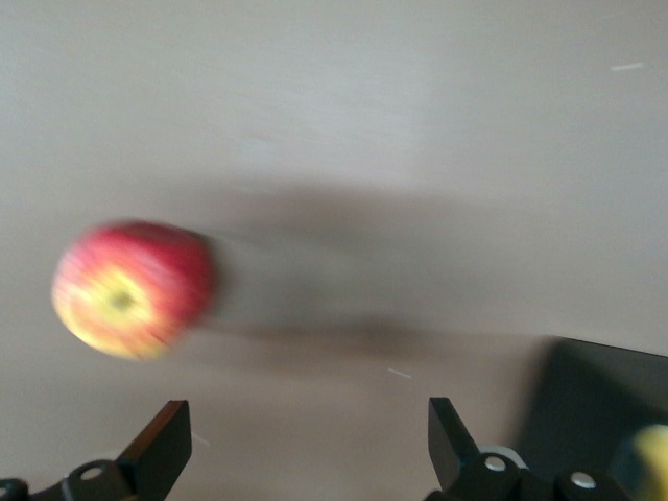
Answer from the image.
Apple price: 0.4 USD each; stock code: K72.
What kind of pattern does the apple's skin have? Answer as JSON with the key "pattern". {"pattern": "streaked and blotchy"}
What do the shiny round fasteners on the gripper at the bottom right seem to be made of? They seem to be made of metal.
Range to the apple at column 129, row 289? The depth is 0.194 metres.
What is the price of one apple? 0.4 USD
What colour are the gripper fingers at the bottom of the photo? The gripper fingers are black.
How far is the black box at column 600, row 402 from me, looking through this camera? The depth is 0.204 metres.
